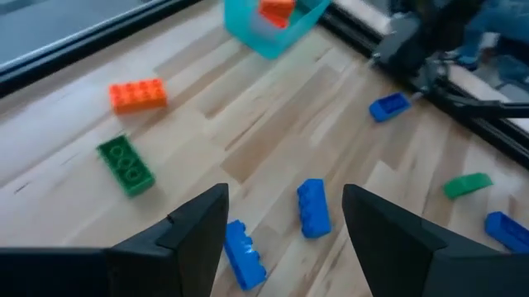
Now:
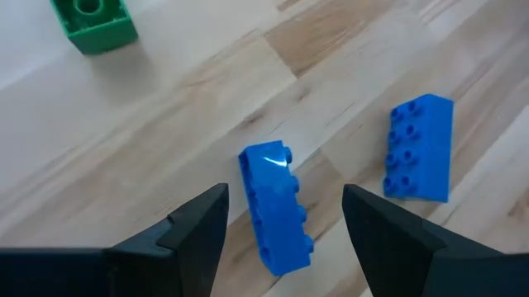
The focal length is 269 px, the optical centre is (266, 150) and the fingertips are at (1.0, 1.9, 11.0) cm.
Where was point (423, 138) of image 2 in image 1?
[311, 202]
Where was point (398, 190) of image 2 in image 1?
[307, 232]
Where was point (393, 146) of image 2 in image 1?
[301, 209]
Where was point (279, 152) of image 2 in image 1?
[238, 225]
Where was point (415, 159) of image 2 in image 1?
[309, 214]
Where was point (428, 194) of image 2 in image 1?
[320, 230]
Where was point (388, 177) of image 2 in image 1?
[303, 226]
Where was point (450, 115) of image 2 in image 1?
[322, 187]
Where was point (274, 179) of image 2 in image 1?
[238, 238]
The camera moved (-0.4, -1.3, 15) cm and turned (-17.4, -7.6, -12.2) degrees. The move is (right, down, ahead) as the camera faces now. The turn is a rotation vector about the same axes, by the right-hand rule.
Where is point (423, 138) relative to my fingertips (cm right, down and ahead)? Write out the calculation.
Match in image 1: (311, 202)
Lens distortion: small
Without the rotation = (311, 202) rotated by (17.4, 7.6, 12.2) degrees = (344, 133)
Parallax in x = 344 − 423 = -79 px
Pixels from centre = 344 − 266 = 78 px
Depth = (focal length × move right − pixels from centre × move ahead) ÷ parallax = (269 × (-0.4) − 78 × 15) ÷ (-79) = (-107.6 − 1170) ÷ (-79) = -1277.6 ÷ (-79) = 16.2 cm
Right of the camera ≈ 9.6 cm
Down from the camera ≈ -0.8 cm
From the fingertips = (right, down, depth) − fingertips = (9.6, -0.8, 16.2) − (1.0, 1.9, 11.0) = (8.6, -2.7, 5.2) cm
Between the fingers? no
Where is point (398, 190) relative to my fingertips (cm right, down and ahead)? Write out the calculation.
Match in image 1: (307, 232)
Lens distortion: small
Without the rotation = (307, 232) rotated by (17.4, 7.6, 12.2) degrees = (332, 160)
Parallax in x = 332 − 398 = -66 px
Pixels from centre = 332 − 266 = 66 px
Depth = (focal length × move right − pixels from centre × move ahead) ÷ parallax = (269 × (-0.4) − 66 × 15) ÷ (-66) = (-107.6 − 990) ÷ (-66) = -1097.6 ÷ (-66) = 16.6 cm
Right of the camera = (x − centre x) × depth ÷ focal length = (398 − 266) × 16.6 ÷ 269 = 8.1 cm
Down from the camera = (y − centre y) × depth ÷ focal length = (190 − 150) × 16.6 ÷ 269 = 2.5 cm
From the fingertips = (right, down, depth) − fingertips = (8.1, 2.5, 16.6) − (1.0, 1.9, 11.0) = (7.1, 0.6, 5.6) cm
Between the fingers? no
